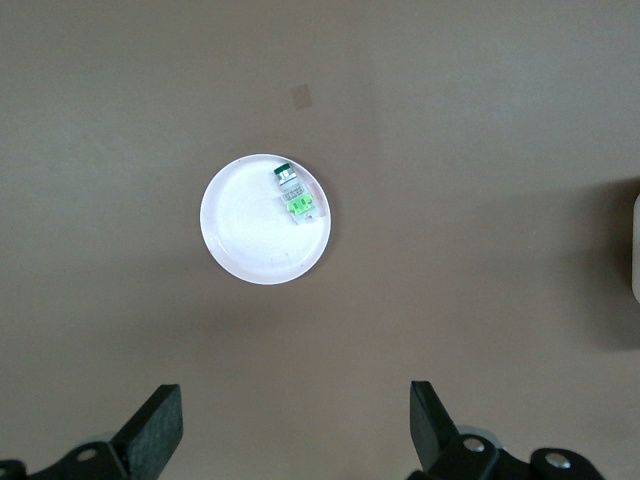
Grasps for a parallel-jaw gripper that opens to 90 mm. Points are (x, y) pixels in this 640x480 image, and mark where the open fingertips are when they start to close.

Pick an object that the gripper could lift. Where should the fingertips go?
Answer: [[294, 258], [308, 277]]

